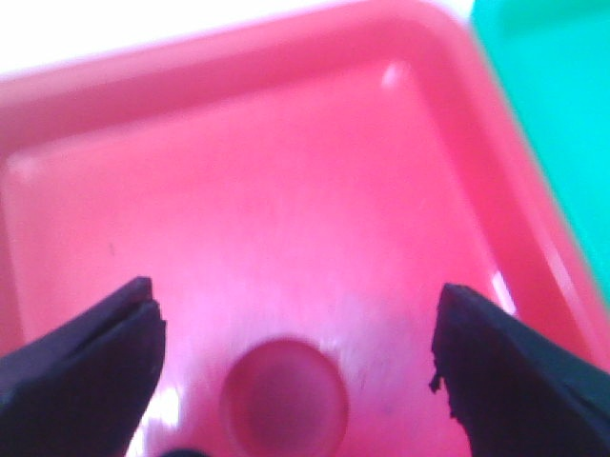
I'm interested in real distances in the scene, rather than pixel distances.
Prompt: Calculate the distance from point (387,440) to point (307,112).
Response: 16.2 centimetres

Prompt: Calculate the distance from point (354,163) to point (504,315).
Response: 16.3 centimetres

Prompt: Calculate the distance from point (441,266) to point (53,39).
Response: 23.1 centimetres

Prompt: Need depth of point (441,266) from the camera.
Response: 23.0 centimetres

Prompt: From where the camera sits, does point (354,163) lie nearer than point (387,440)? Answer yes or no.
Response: no

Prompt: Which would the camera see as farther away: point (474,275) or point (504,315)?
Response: point (474,275)

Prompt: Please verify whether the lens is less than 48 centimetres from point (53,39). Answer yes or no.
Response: yes

